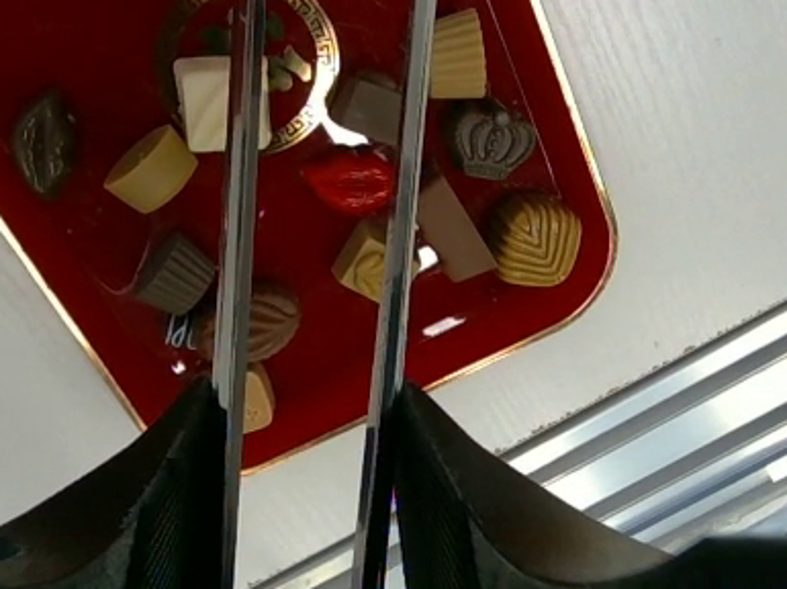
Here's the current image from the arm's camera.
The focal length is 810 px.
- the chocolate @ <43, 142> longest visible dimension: 3 cm
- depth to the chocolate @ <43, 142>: 23 cm
